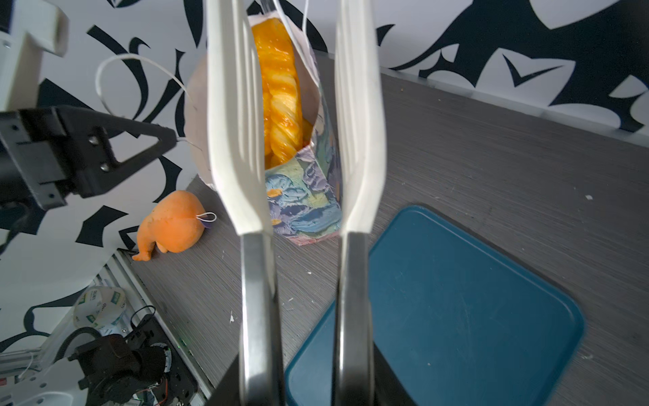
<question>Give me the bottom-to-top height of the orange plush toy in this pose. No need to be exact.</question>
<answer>10 cm</answer>
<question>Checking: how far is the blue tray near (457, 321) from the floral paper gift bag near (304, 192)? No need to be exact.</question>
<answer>29 cm</answer>
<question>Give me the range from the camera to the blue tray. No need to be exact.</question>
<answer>33 cm</answer>
